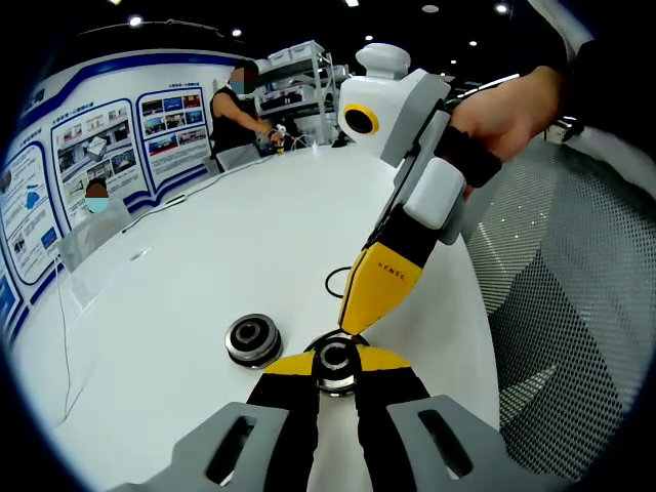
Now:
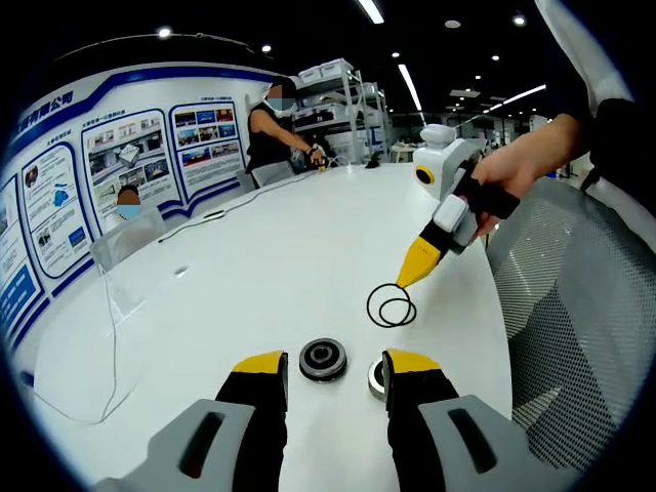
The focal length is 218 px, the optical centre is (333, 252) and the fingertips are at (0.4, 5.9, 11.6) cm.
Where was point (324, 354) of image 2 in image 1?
[250, 332]
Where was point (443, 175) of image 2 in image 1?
[399, 122]
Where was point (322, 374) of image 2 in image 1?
[249, 357]
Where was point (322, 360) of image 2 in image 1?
[248, 339]
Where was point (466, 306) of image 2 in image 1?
[441, 295]
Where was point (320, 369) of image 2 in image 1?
[246, 351]
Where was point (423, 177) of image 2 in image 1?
[360, 123]
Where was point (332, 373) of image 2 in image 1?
[261, 356]
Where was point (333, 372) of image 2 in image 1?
[262, 355]
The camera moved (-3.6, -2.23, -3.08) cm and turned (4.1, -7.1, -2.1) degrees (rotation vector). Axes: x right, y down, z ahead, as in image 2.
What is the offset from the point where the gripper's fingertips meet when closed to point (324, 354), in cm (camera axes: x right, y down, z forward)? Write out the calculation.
Match in image 1: (250, 332)
Lens distortion: too large to triangulate
Depth by eye ≈ 18.0 cm
Right of the camera ≈ -0.9 cm
Down from the camera ≈ 9.1 cm
Offset = (right, down, depth) - fingertips = (-0.9, 9.1, 18.0) - (0.4, 5.9, 11.6) = (-1.3, 3.2, 6.4) cm
Would closing now pinch that exact spot? no
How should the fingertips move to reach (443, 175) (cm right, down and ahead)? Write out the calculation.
Match in image 1: (399, 122)
Lens distortion: too large to triangulate
Depth by eye ≈ 21.0 cm
Right of the camera ≈ 12.2 cm
Down from the camera ≈ -8.5 cm
Offset = (right, down, depth) - fingertips = (12.2, -8.5, 21.0) - (0.4, 5.9, 11.6) = (11.8, -14.4, 9.4) cm
Would closing now pinch that exact spot? no
